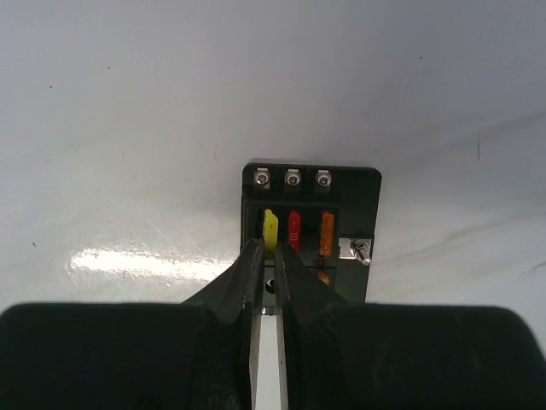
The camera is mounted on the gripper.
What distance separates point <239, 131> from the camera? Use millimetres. approx. 165 millimetres
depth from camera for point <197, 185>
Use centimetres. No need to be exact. approx. 17 centimetres
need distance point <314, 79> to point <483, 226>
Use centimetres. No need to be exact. approx. 12 centimetres
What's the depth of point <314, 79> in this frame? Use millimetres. approx. 159 millimetres
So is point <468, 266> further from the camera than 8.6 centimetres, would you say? yes
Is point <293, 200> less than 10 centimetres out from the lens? no
